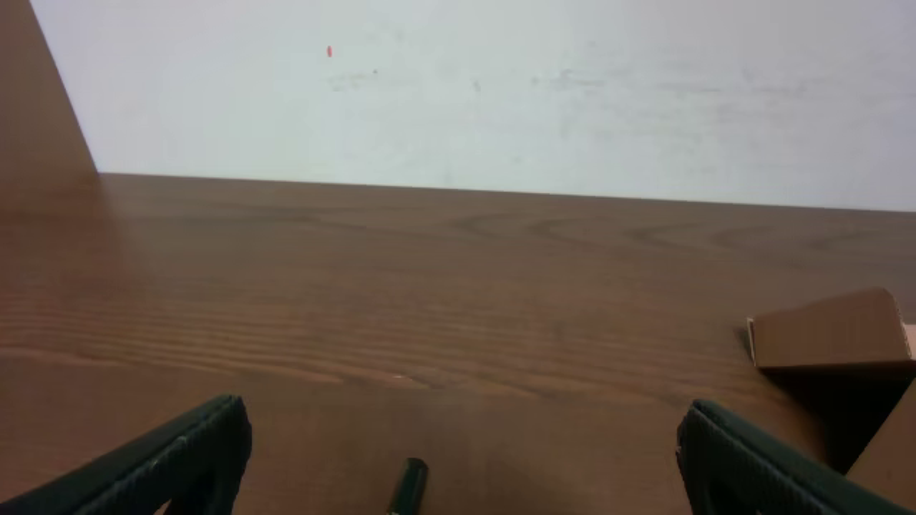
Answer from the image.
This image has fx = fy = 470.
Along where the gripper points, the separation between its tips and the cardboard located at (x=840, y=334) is 14.5cm.
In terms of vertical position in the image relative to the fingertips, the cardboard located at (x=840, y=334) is further up.
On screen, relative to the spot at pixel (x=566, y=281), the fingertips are lower.
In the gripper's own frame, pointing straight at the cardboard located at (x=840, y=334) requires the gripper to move down.
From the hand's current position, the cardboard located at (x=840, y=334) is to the right.
